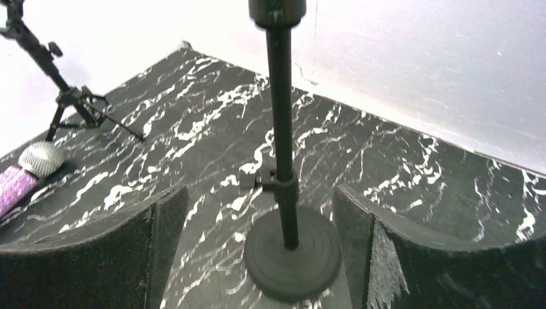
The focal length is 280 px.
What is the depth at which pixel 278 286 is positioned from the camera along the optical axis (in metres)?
0.290

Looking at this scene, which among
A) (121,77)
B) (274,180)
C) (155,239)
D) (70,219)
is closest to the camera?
(155,239)

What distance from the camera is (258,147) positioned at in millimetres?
440

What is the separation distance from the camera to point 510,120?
0.355 m

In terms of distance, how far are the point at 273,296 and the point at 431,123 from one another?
0.338 meters

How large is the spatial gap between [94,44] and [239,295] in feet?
1.866

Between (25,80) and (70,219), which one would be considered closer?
(70,219)

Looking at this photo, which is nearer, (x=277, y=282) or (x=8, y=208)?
(x=277, y=282)

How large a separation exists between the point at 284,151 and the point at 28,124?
570mm

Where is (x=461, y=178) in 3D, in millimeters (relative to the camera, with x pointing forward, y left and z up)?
(365, -248, -28)

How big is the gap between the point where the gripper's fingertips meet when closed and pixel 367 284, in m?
0.072

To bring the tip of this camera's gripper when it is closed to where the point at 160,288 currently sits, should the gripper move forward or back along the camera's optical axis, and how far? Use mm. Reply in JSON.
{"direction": "back", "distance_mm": 37}

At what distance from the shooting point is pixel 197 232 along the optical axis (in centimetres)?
35.5

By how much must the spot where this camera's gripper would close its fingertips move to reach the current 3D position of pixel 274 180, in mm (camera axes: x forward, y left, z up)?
(64, -9, 0)

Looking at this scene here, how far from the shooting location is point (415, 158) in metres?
0.394

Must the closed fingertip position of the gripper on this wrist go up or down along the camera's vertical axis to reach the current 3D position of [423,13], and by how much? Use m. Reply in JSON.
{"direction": "up", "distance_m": 0.197}

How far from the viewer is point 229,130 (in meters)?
0.473

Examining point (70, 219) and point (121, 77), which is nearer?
point (70, 219)

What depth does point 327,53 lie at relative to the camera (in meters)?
0.467

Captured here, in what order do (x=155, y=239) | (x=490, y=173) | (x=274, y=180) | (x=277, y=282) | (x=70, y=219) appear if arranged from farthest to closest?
(x=70, y=219)
(x=490, y=173)
(x=277, y=282)
(x=274, y=180)
(x=155, y=239)

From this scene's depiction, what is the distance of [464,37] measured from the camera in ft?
1.089

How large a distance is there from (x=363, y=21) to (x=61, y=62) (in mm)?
553

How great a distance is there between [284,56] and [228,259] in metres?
0.260

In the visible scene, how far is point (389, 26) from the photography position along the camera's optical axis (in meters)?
0.378

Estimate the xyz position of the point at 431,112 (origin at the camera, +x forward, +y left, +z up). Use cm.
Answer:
(41.3, -23.5, 6.7)

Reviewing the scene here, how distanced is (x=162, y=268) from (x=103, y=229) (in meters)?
0.039

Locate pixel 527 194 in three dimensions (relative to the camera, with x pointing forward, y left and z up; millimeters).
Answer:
(340, -312, -46)
